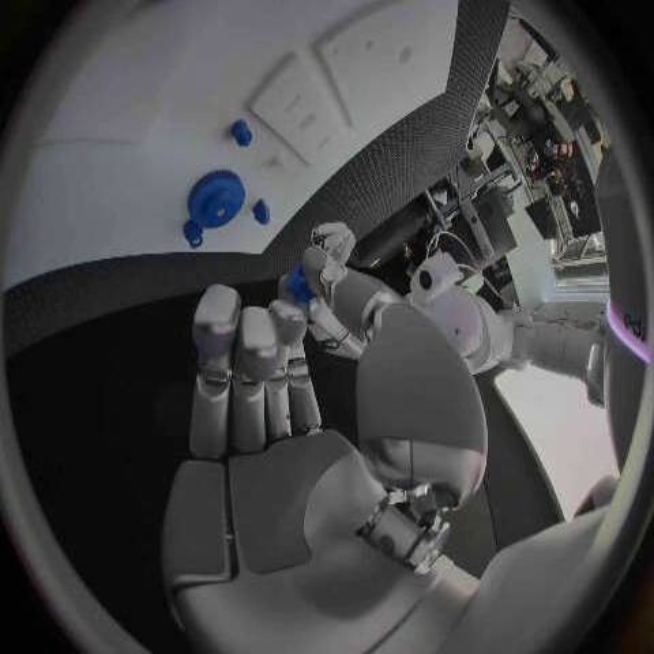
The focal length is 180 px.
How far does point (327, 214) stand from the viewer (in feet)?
1.175

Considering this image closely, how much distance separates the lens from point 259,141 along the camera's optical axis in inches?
5.25

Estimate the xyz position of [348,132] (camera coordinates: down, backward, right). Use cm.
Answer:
(-19.0, -17.5, 3.3)

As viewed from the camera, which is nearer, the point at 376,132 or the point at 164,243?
the point at 164,243

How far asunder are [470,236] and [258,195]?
4.459ft

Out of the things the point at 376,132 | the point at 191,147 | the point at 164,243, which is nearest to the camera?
the point at 191,147

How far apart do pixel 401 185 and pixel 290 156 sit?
36.4 cm

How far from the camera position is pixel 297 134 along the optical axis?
142 millimetres

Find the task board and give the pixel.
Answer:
(109, 164)

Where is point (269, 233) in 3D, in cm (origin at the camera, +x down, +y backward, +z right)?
(-12.8, -29.4, -9.0)

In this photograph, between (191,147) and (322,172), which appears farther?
(322,172)

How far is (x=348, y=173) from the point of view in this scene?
0.263 metres

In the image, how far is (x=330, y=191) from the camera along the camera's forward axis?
0.937 ft

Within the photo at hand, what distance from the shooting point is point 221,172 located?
0.135 metres

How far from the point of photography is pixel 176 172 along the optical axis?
0.344ft

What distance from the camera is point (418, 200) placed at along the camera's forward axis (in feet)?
3.484

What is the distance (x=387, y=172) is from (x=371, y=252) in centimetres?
114.3

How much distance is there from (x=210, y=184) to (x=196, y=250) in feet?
0.334
